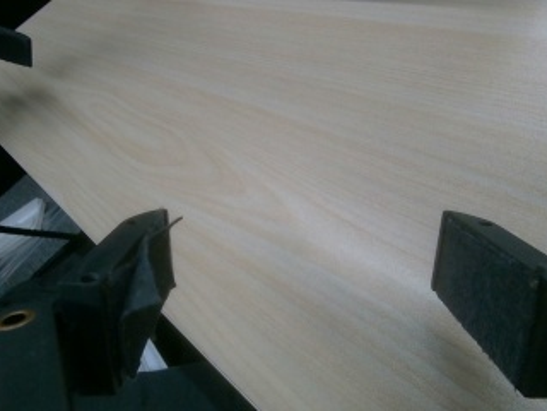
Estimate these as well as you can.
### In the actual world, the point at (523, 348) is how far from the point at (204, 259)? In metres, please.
approximately 0.130 m

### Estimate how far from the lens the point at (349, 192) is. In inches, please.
approximately 6.3 in

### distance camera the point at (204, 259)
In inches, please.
approximately 6.7 in

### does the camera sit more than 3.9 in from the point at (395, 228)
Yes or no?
yes

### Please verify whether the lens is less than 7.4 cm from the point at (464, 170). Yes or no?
no

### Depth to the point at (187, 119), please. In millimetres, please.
approximately 230 mm

